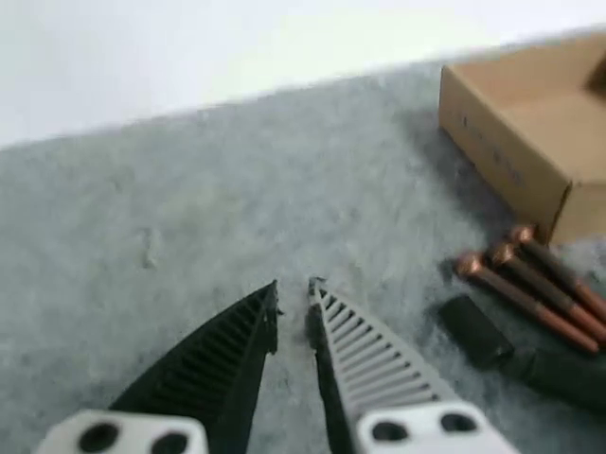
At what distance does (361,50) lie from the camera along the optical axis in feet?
1.443

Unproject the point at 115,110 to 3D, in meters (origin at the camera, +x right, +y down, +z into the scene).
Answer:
(-0.194, -0.122, 0.446)

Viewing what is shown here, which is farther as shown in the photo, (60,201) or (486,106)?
(60,201)

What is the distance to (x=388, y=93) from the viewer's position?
1.367 ft

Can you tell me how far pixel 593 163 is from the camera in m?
0.295

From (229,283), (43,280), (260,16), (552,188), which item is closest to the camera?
(552,188)

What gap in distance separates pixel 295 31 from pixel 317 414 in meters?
0.353

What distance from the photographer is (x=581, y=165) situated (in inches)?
11.58

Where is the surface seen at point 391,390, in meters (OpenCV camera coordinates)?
(0.017, 0.032, 0.083)

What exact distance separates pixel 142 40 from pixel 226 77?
84 millimetres

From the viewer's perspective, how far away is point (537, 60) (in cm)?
33.6

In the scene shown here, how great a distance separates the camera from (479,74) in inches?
13.14

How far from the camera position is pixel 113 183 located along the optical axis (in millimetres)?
378

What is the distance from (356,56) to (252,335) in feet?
1.314

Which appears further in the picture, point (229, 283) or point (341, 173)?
point (341, 173)

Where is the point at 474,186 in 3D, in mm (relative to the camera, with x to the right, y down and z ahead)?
(120, -28, 298)

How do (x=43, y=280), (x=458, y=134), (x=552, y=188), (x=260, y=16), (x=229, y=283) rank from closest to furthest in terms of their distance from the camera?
1. (x=552, y=188)
2. (x=229, y=283)
3. (x=43, y=280)
4. (x=458, y=134)
5. (x=260, y=16)

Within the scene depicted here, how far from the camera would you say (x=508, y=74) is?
0.339m

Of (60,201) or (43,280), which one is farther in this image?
(60,201)

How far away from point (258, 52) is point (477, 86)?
0.211 meters

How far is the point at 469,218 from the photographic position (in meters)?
0.277

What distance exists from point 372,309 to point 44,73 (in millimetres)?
389

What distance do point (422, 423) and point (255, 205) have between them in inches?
10.25
